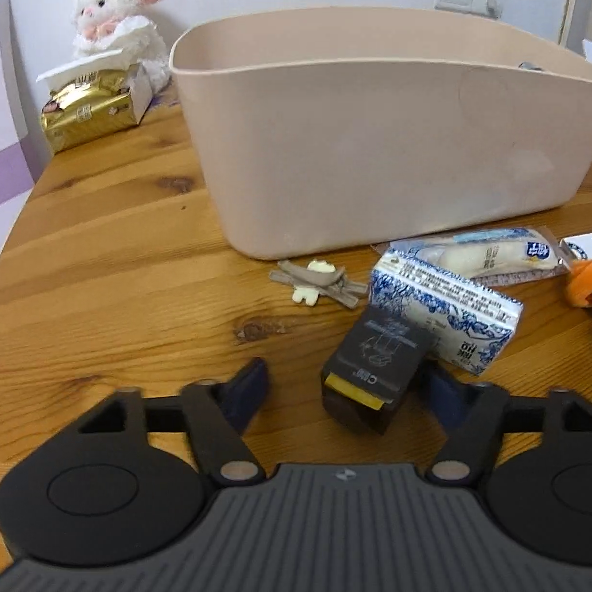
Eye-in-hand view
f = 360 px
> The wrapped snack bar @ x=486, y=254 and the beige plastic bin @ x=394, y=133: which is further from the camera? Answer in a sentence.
For the wrapped snack bar @ x=486, y=254 versus the beige plastic bin @ x=394, y=133, the deeper object is the wrapped snack bar.
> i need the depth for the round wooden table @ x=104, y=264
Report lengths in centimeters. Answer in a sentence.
Seen from the camera, the round wooden table @ x=104, y=264 lies at a depth of 20.9cm.
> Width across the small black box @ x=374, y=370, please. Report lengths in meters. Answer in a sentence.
To fit around the small black box @ x=374, y=370, the fingers should spread 0.030m.
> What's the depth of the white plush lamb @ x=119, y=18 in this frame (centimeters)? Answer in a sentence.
In camera coordinates, the white plush lamb @ x=119, y=18 has a depth of 32.1cm.
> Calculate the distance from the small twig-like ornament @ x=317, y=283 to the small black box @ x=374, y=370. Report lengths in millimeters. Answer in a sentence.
The segment joining the small twig-like ornament @ x=317, y=283 and the small black box @ x=374, y=370 has a length of 77mm.
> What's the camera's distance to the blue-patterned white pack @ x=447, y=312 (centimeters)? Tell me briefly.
The blue-patterned white pack @ x=447, y=312 is at a depth of 13.8cm.
